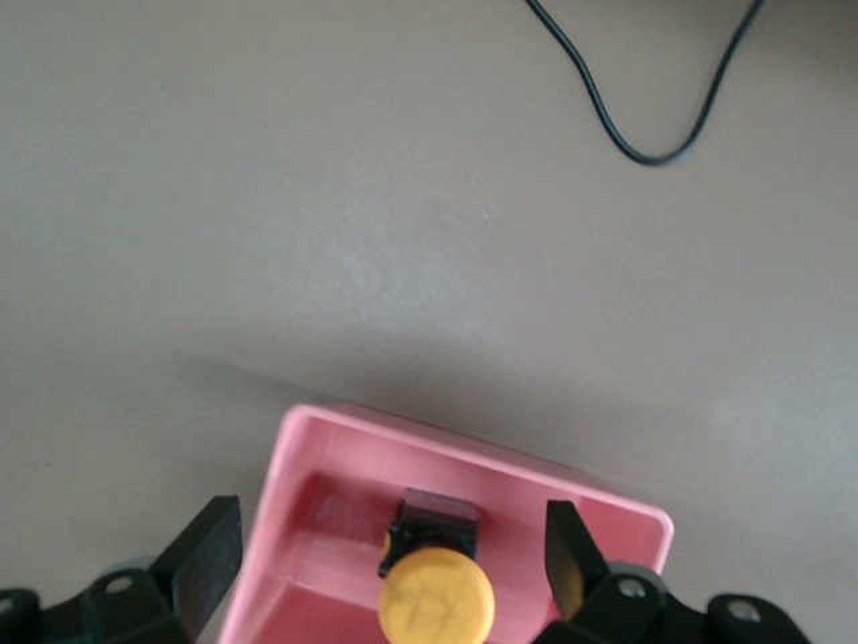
- Which horizontal way, in image terms, does the pink bin @ <346, 459> need to be moved to align with the gripper?
1) right 2) left
- 1
- Is a 10 cm forward movement of the gripper going to overshoot the pink bin @ <346, 459> with the fingertips?
1) No 2) Yes
- 2
- In the wrist camera's frame, what's the left/right, up/down and forward/back translation from the yellow button @ <436, 593> to the pink bin @ <346, 459>?
1) 4.3 cm right, 2.4 cm down and 7.9 cm forward 2) 4.3 cm left, 2.4 cm down and 7.9 cm forward 3) 4.3 cm left, 2.4 cm up and 7.9 cm forward 4) 4.3 cm right, 2.4 cm up and 7.9 cm forward
- 3
